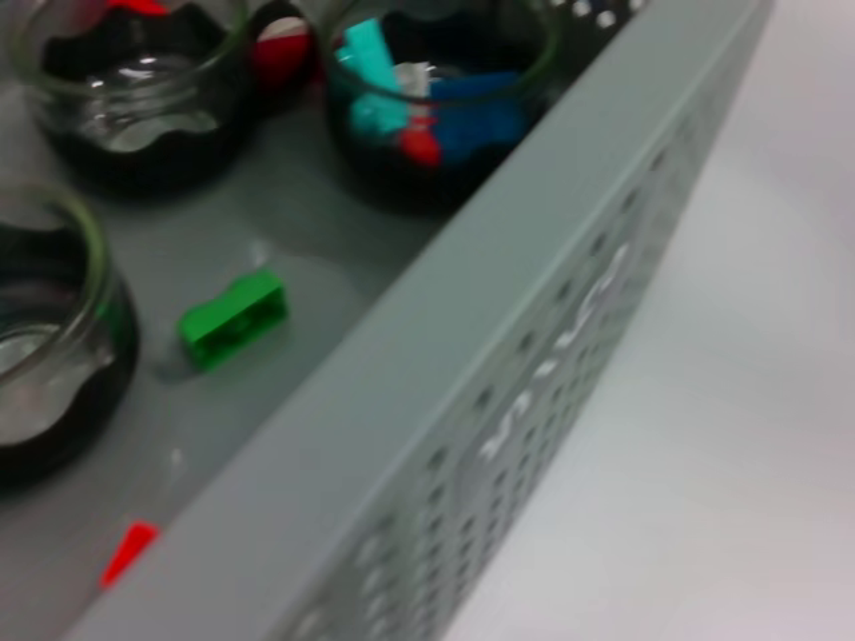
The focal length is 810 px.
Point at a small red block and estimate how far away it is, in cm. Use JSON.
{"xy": [420, 146], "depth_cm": 25.3}
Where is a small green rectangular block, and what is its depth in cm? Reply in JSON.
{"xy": [218, 327], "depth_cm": 23.2}
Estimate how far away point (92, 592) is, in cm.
20.3
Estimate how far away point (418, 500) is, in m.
0.10
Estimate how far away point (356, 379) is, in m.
0.06
